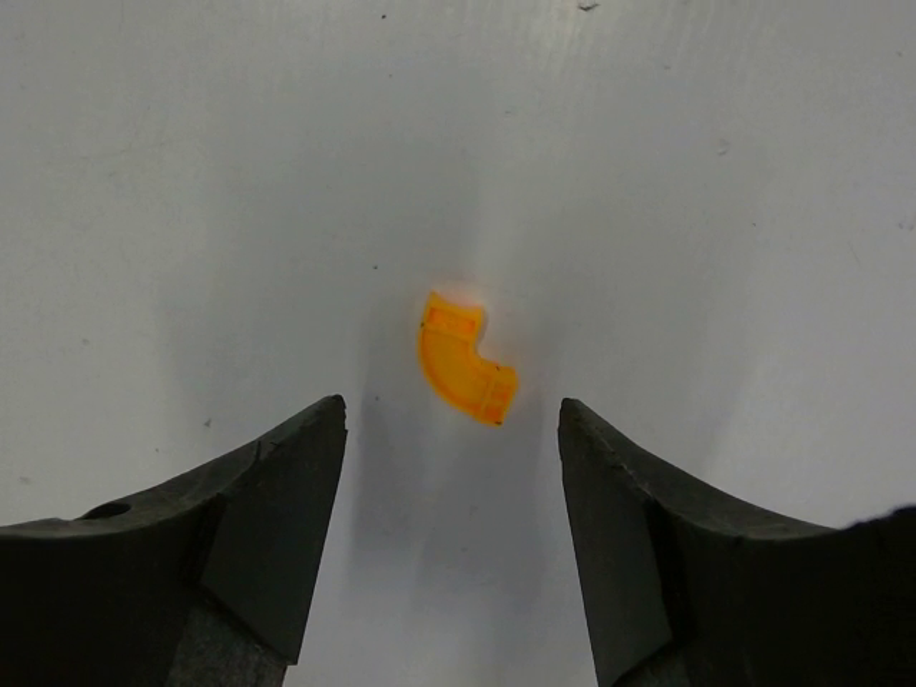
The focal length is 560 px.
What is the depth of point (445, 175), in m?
0.146
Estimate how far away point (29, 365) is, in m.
0.168
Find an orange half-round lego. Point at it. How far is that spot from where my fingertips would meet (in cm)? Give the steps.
Where the fingertips would meet: at (449, 410), depth ≈ 14.9 cm
Orange half-round lego: at (478, 385), depth ≈ 16.5 cm
Ahead = object depth - fingertip depth = 16.5 - 14.9 = 1.6 cm
Right of the fingertips ≈ 0.8 cm
Down from the fingertips ≈ -0.5 cm
Straight-line distance = √(ahead² + right² + down²) = √(1.6² + 0.8² + (-0.5)²) = 1.9 cm
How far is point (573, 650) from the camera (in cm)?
21.9
